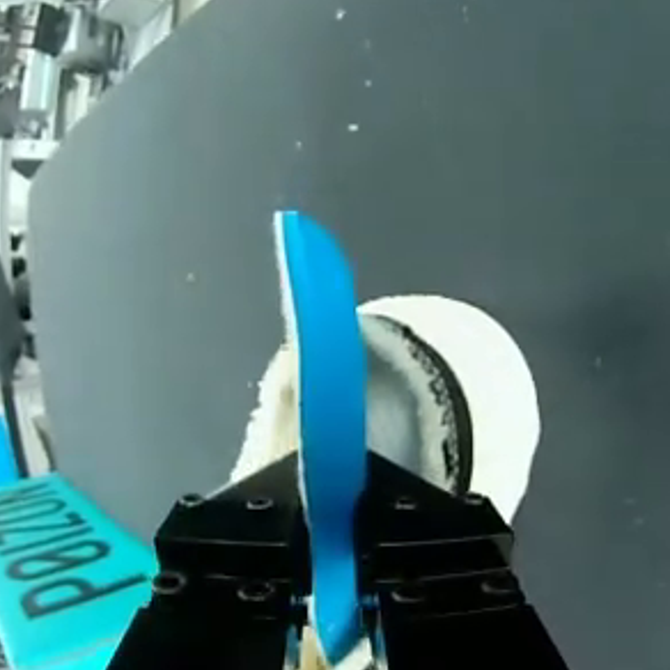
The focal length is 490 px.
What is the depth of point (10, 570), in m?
0.28
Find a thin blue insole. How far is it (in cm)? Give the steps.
Position in the image: (317, 386)
Endpoints: (299, 438), (366, 432)
Size in pixels = √((366 - 299)² + (438 - 432)²) = 67 px
Actual size ≈ 1.3 cm
Depth = focal length × actual size / size in pixels = 490 × 1.3 / 67 = 9.5 cm
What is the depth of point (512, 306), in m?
0.14
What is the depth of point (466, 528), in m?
0.08
